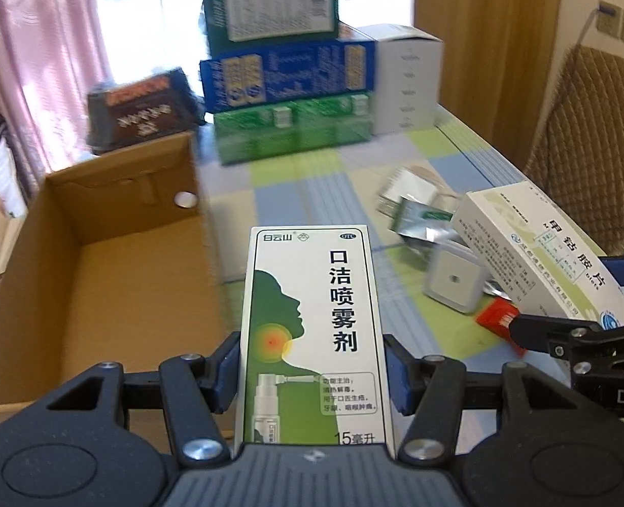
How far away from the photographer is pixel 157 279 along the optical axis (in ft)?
1.417

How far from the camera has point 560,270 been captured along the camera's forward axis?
156 mm

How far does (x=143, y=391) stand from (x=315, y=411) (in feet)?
0.179

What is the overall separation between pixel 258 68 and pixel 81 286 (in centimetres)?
39.7

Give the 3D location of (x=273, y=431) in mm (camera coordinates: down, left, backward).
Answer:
(57, 12, -111)

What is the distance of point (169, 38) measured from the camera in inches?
55.29

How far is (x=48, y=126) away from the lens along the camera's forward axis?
127.5cm

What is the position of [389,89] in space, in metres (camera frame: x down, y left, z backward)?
(-0.283, -0.134, -0.600)

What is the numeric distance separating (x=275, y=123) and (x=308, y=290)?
1.597 ft

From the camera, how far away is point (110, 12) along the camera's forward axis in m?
1.182

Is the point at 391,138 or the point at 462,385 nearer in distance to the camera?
the point at 462,385

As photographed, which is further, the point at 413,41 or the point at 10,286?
the point at 413,41

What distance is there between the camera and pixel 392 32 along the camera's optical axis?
569 mm

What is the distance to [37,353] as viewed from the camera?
29.3cm

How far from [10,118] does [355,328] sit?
171.5 centimetres

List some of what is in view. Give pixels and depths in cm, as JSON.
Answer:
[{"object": "open cardboard box", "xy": [83, 281], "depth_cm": 42.9}, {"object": "red packet", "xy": [499, 319], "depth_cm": 35.0}, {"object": "small white square box", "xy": [454, 281], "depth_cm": 37.2}, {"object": "green-and-white spray box", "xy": [314, 326], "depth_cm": 13.3}, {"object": "quilted chair", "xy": [610, 164], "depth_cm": 69.4}, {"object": "checked tablecloth", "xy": [301, 189], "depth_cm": 55.0}]

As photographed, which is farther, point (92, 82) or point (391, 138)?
point (92, 82)

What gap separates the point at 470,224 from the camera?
180 millimetres
